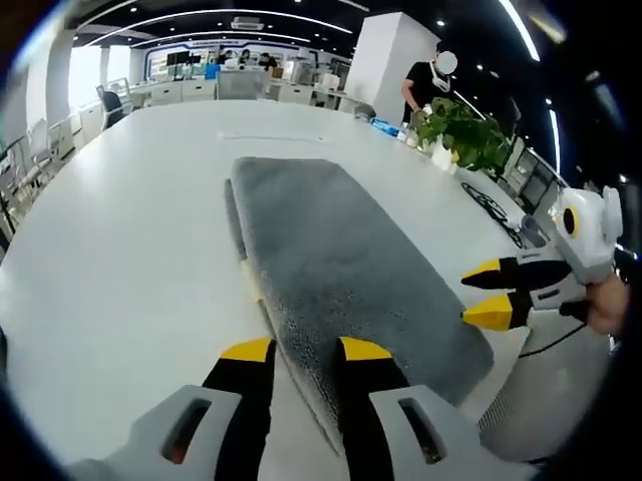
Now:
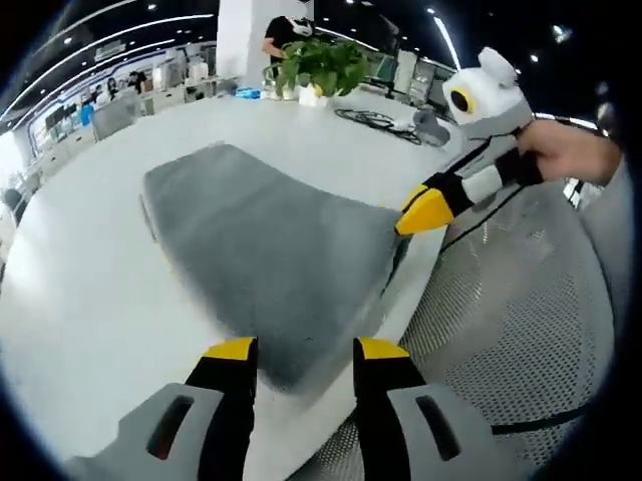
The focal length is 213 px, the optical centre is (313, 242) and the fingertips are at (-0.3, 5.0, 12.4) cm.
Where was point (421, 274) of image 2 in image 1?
[497, 371]
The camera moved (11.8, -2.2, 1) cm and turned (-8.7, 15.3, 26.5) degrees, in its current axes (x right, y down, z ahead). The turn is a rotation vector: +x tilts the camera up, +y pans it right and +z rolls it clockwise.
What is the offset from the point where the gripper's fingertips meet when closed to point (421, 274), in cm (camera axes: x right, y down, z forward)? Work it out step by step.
Same point in image 1: (497, 371)
Lens distortion: too large to triangulate
Depth ≈ 20.9 cm
Right of the camera ≈ 11.9 cm
Down from the camera ≈ 3.4 cm
From the fingertips = (right, down, depth) − fingertips = (11.9, 3.4, 20.9) − (-0.3, 5.0, 12.4) = (12.2, -1.6, 8.5) cm
Between the fingers? no
